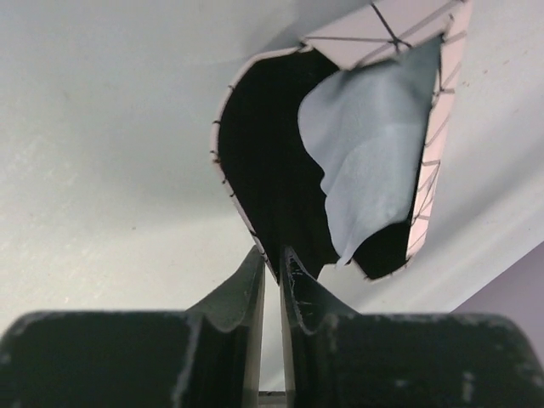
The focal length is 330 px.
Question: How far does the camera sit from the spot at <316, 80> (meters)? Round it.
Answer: 0.13 meters

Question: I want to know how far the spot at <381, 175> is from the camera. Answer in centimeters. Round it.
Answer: 14 centimeters

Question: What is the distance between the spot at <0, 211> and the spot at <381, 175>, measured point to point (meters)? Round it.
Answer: 0.14 meters

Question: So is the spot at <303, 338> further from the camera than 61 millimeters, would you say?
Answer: no

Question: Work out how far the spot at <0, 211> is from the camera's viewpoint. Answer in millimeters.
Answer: 112 millimeters

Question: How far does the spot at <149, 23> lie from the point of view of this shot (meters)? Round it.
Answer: 0.10 meters

